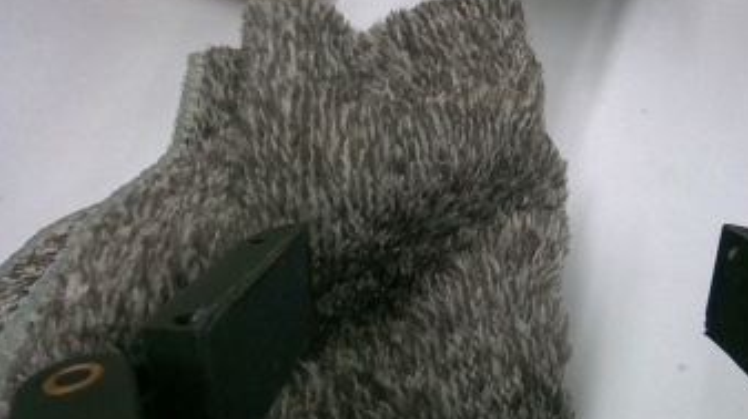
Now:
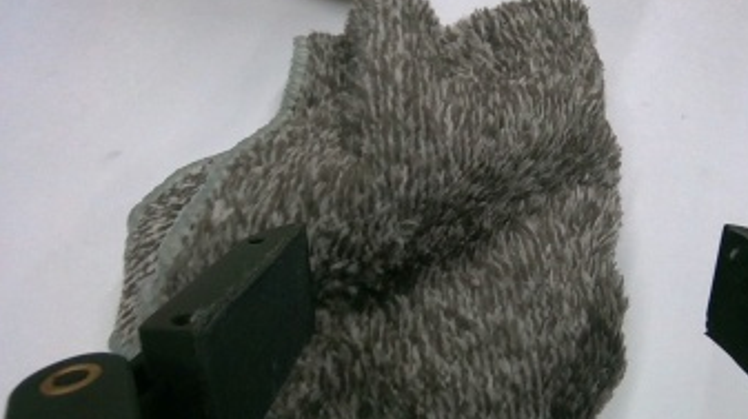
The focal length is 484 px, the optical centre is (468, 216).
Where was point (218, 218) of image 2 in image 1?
[71, 298]
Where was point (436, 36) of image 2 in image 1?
[345, 47]
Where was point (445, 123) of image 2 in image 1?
[341, 161]
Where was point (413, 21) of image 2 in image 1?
[313, 33]
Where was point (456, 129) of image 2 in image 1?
[354, 168]
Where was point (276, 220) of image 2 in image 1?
[137, 299]
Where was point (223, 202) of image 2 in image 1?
[78, 277]
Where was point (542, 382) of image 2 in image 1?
out of view
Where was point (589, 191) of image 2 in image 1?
[527, 218]
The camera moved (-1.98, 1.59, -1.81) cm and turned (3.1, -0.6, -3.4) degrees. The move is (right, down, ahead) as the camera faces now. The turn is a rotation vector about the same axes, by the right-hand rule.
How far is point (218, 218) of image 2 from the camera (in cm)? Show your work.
In image 1: (71, 298)
Lens distortion: small
Without the rotation = (71, 298) rotated by (-3.1, 0.6, 3.4) degrees = (71, 301)
Shift in x = 71 - 218 = -147 px
Pixels from centre = 71 - 468 = -397 px
Depth = (focal length * move right - pixels from centre * move ahead) / shift = (484 * (-1.98) - (-397) * (-1.81)) / (-147) = (-958.32 - 718.57) / (-147) = -1676.89 / (-147) = 11.4 cm
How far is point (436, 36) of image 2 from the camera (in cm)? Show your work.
In image 1: (345, 47)
Lens distortion: small
Without the rotation = (345, 47) rotated by (-3.1, 0.6, 3.4) degrees = (362, 70)
Shift in x = 362 - 436 = -74 px
Pixels from centre = 362 - 468 = -106 px
Depth = (focal length * move right - pixels from centre * move ahead) / shift = (484 * (-1.98) - (-106) * (-1.81)) / (-74) = (-958.32 - 191.86) / (-74) = -1150.18 / (-74) = 15.5 cm
